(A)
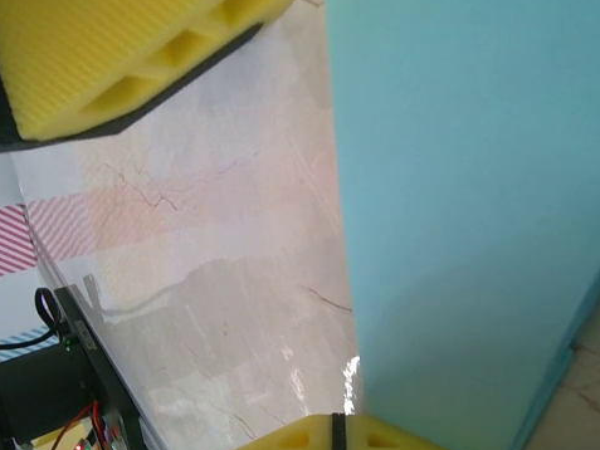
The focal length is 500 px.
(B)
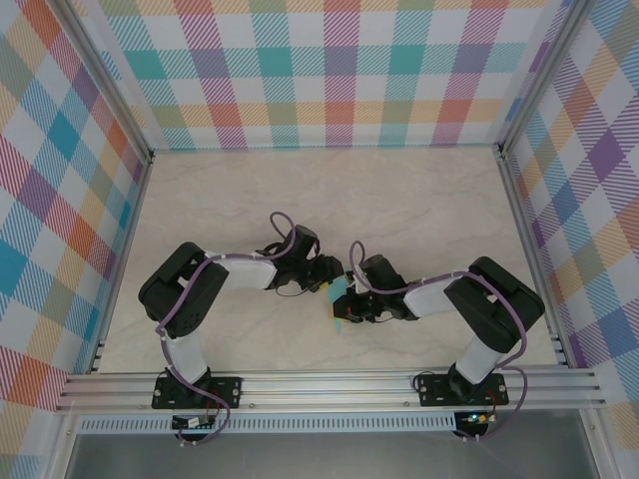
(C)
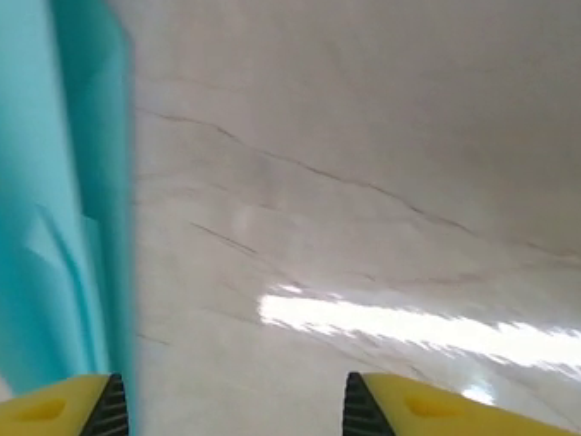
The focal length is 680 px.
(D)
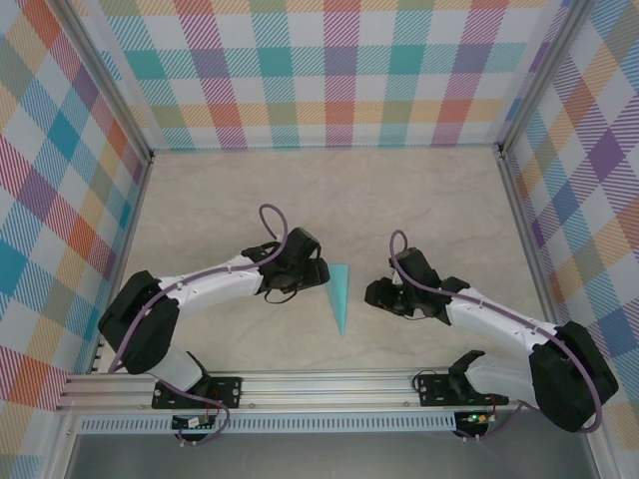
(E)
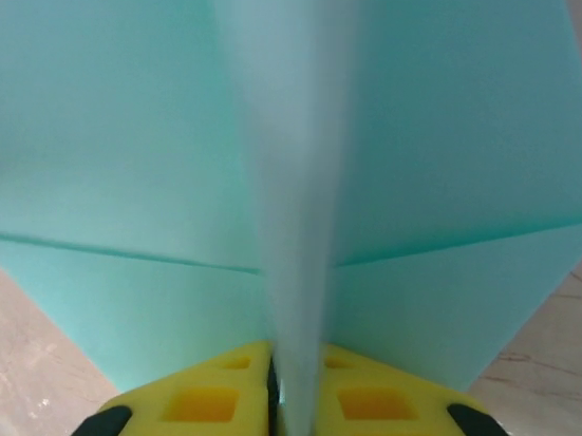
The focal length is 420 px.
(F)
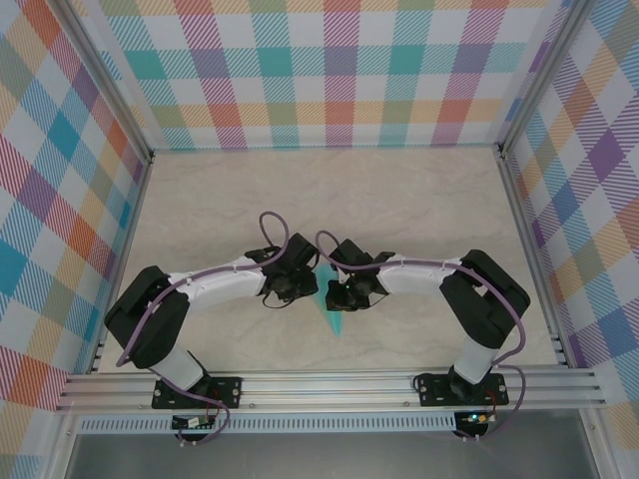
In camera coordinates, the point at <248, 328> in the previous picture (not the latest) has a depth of 0.089 m.
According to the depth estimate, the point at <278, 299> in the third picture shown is 0.149 m from the camera.
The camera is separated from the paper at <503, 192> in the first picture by 0.053 m.
